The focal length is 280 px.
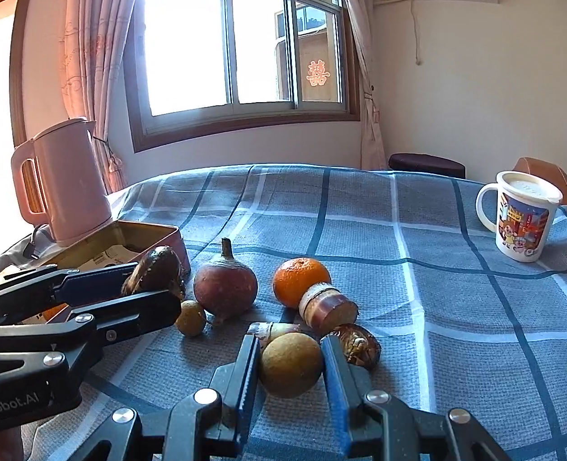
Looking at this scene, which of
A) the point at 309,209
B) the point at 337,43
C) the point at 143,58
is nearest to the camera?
the point at 309,209

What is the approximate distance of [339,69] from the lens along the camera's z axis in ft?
6.534

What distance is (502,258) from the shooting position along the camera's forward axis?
0.270 meters

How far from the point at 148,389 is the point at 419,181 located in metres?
0.421

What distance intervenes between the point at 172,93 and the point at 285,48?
2.926 feet

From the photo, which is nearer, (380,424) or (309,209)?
(380,424)

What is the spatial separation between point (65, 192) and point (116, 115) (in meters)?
0.794

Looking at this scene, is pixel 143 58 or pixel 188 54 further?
pixel 188 54

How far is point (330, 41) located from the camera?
1944 mm

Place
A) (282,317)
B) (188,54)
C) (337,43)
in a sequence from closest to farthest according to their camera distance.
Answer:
(282,317) < (188,54) < (337,43)

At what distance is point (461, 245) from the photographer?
0.992 ft

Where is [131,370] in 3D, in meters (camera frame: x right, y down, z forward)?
(-0.114, 0.098, 0.162)

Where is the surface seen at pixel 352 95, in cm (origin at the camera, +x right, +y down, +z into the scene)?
(56.4, -116.4, 210.7)

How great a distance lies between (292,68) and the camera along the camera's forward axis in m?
1.686

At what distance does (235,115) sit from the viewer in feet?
4.861

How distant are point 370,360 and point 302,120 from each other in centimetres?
182.8

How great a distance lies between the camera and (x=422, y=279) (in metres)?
0.236

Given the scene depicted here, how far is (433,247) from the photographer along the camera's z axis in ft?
0.985

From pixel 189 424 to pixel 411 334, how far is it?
0.168 m

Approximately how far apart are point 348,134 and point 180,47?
1.472 m

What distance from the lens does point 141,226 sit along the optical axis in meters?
0.315

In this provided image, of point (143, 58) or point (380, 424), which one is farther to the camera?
point (143, 58)

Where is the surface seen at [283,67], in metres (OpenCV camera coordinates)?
(-0.005, -1.137, 1.687)
